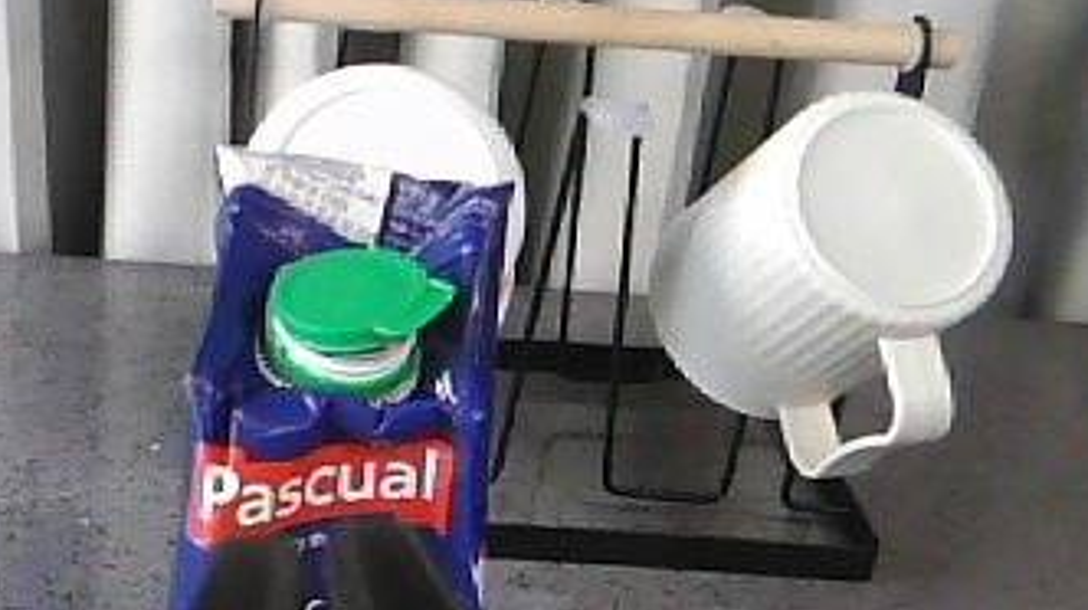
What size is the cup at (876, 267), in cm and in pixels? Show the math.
True size: about 11.5 cm
Edges: (719, 400), (992, 171)
Size in pixels = sqrt((992 - 719)^2 + (400 - 171)^2) = 356 px
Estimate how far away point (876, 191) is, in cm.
47.6
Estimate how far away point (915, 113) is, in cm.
48.7
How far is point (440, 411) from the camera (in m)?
0.290
